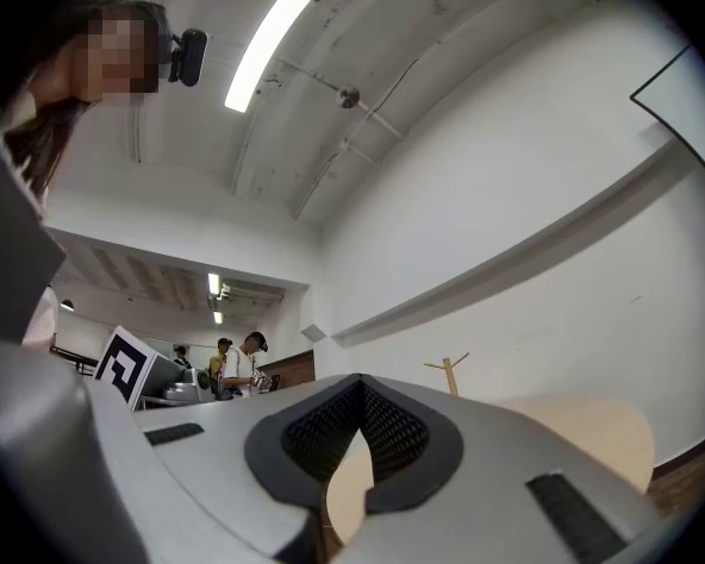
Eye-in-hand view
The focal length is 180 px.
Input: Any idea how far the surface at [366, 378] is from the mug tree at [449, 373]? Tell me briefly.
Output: That's roughly 0.513 metres.
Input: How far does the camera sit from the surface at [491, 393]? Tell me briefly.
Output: It's roughly 0.743 metres from the lens.
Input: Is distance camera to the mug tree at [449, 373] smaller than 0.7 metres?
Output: Yep.
